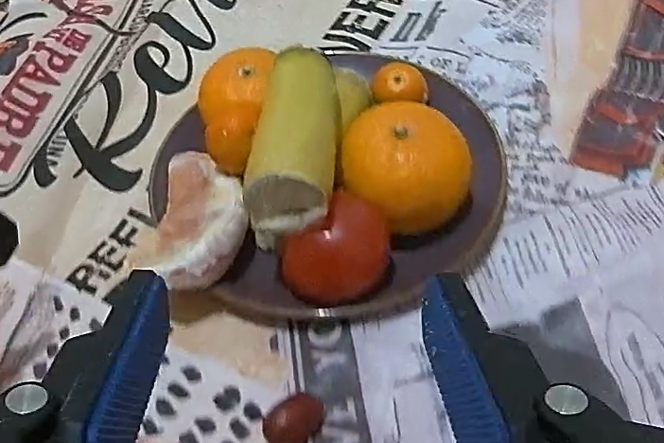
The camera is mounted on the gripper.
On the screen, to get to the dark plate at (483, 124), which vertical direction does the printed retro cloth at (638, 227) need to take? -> up
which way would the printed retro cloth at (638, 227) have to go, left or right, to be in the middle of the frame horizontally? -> left
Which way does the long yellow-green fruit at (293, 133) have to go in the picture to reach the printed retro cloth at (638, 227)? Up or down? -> down
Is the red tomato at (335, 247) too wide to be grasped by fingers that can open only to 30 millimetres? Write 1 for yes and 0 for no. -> 1
